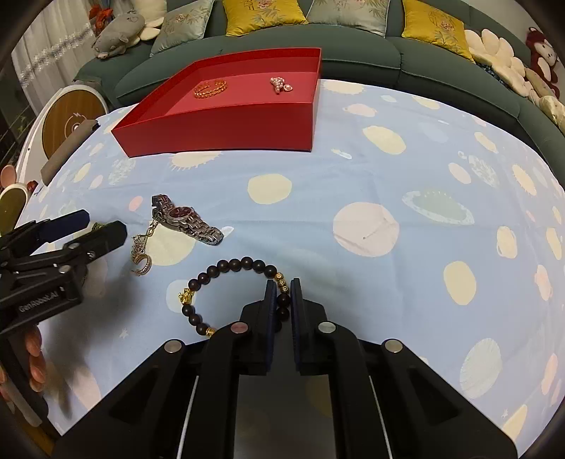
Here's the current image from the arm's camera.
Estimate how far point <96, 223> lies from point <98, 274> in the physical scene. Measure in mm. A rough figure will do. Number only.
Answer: 67
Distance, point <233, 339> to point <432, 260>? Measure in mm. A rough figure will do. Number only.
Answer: 137
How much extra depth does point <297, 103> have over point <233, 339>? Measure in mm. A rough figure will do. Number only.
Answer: 78
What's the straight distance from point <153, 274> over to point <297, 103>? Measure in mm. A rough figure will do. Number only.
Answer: 169
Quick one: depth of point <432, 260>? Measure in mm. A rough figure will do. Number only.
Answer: 126
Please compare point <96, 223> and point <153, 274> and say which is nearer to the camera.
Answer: point <153, 274>
